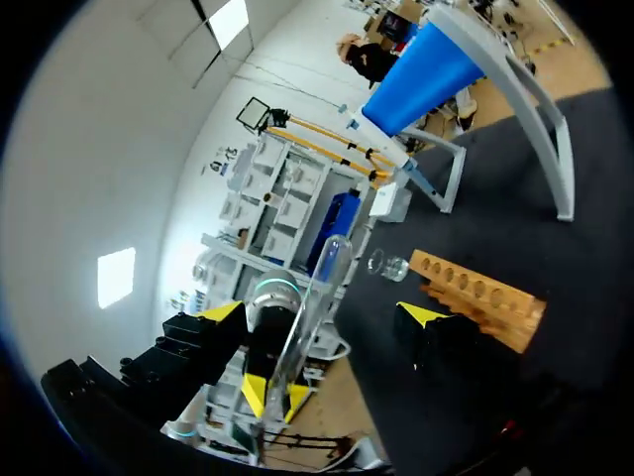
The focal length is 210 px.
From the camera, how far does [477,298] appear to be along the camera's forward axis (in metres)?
0.179

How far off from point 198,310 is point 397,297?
284.3 cm

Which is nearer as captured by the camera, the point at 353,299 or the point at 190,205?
the point at 353,299

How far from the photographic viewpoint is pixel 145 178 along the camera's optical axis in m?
1.503

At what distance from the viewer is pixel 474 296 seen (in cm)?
18.8

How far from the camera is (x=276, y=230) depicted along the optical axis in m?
1.912

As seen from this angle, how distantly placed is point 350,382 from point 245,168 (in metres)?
2.569

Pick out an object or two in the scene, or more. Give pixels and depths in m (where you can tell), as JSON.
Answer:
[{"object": "test tube", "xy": [314, 292]}, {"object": "wooden rack", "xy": [484, 292], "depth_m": 0.173}]

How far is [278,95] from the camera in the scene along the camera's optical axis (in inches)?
87.16

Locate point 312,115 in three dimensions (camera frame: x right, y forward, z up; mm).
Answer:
(-105, 2289, 1422)

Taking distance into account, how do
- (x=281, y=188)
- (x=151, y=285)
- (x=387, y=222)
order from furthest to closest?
(x=151, y=285) > (x=281, y=188) > (x=387, y=222)

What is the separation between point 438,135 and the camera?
1837mm

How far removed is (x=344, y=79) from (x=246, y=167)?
175.3 cm

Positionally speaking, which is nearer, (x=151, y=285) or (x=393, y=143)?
(x=393, y=143)

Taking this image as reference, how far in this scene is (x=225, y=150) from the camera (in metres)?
2.230

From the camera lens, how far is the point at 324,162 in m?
2.115

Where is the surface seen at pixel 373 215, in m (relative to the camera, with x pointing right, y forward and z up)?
(0.169, 0.655, 0.051)

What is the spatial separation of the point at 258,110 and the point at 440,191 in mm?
1668
